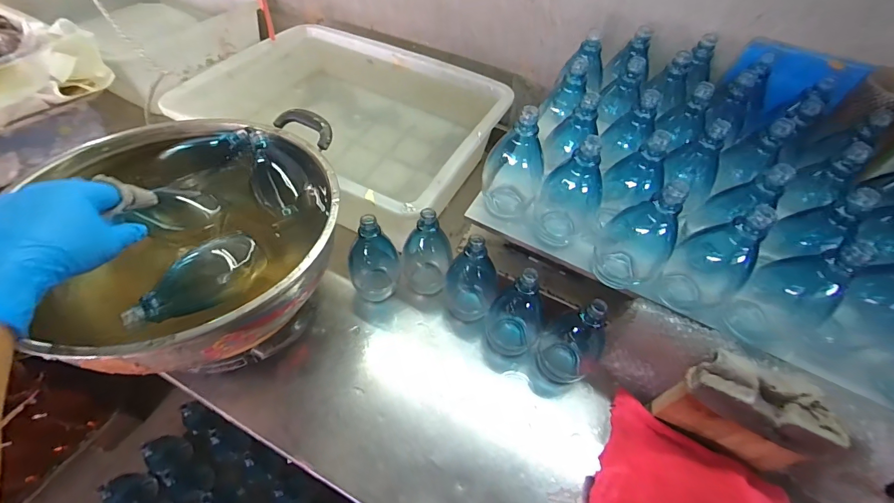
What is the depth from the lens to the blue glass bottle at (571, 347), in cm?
47.5
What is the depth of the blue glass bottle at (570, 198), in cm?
45.8
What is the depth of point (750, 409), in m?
0.383
